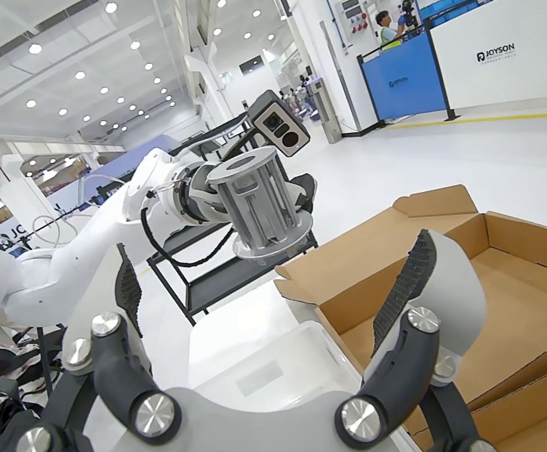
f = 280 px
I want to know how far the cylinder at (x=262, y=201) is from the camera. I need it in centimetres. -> 18.1 centimetres
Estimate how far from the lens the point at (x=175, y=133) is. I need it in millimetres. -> 5195 millimetres
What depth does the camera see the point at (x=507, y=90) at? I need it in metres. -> 2.589 metres
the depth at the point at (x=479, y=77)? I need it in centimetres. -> 276.1 centimetres
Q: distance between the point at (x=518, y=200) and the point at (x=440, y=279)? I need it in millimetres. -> 1971 millimetres
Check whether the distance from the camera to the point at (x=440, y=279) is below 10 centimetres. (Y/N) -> Y
